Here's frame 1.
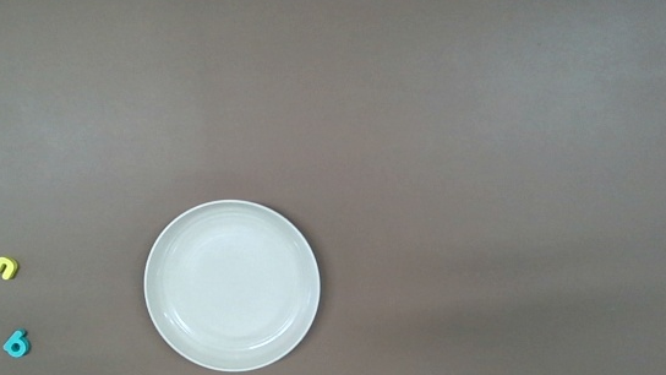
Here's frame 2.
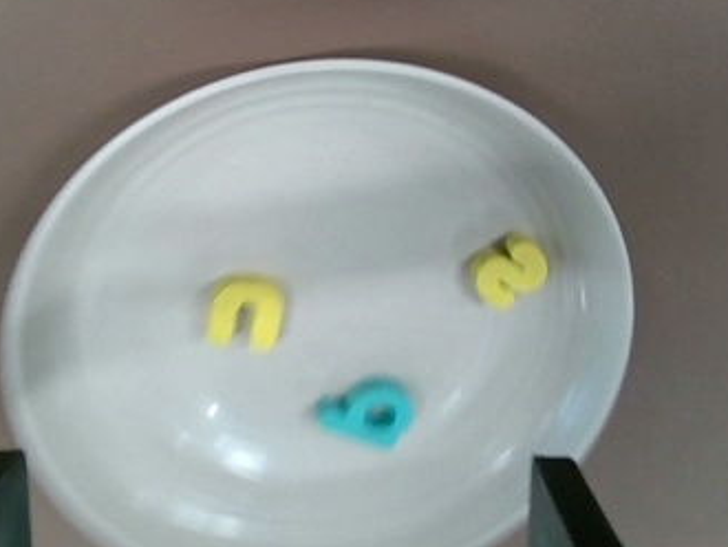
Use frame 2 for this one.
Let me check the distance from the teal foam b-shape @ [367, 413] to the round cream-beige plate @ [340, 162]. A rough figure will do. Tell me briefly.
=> The teal foam b-shape @ [367, 413] and the round cream-beige plate @ [340, 162] are 10cm apart.
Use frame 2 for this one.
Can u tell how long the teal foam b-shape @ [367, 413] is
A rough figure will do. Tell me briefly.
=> Taking its longest dimension, the teal foam b-shape @ [367, 413] measures about 3cm.
